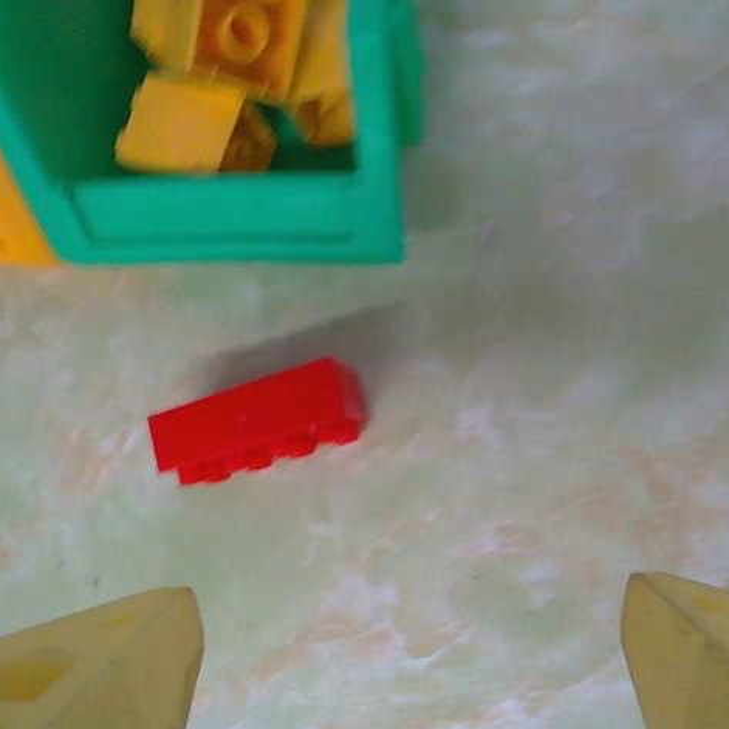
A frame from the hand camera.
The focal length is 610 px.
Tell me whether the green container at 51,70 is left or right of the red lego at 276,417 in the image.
left
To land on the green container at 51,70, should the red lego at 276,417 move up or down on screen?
up
